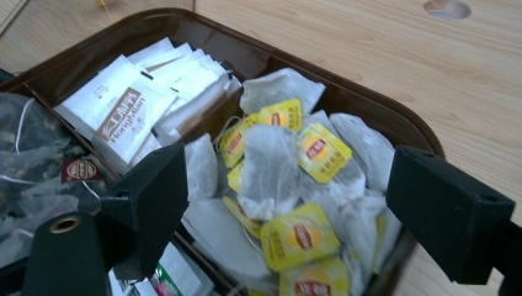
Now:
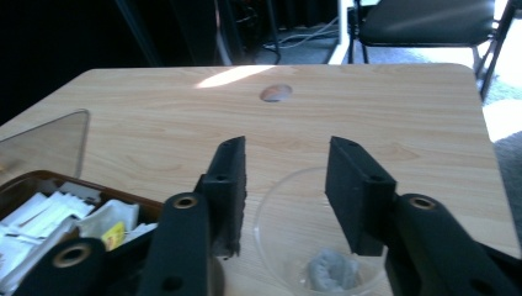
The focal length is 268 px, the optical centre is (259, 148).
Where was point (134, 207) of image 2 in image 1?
[321, 87]
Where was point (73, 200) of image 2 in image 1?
[206, 59]
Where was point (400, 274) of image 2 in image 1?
on the gripper
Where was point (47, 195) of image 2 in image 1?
[175, 44]
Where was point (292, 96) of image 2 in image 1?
[471, 19]
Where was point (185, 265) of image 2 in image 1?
on the gripper
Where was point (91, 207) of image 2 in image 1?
[229, 74]
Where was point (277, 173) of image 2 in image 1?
[457, 105]
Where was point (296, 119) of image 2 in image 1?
[479, 47]
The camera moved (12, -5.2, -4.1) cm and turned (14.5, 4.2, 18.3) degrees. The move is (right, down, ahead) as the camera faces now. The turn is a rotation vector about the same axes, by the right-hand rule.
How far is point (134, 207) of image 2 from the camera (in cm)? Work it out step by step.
Match in image 1: (321, 87)
Lens distortion: small
Without the rotation = (321, 87) rotated by (-14.5, -4.2, -18.3) degrees = (288, 143)
Parallax in x = 288 - 134 = 154 px
Pixels from centre = 288 - 259 = 29 px
Depth = (focal length * move right - pixels from centre * move ahead) / parallax = (268 * 12 - 29 * (-4.1)) / 154 = (3216 - (-118.9)) / 154 = 3334.9 / 154 = 21.7 cm
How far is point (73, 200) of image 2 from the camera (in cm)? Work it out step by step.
Match in image 1: (206, 59)
Lens distortion: small
Without the rotation = (206, 59) rotated by (-14.5, -4.2, -18.3) degrees = (174, 151)
Parallax in x = 174 - 73 = 101 px
Pixels from centre = 174 - 259 = -85 px
Depth = (focal length * move right - pixels from centre * move ahead) / parallax = (268 * 12 - (-85) * (-4.1)) / 101 = (3216 - 348.5) / 101 = 2867.5 / 101 = 28.4 cm
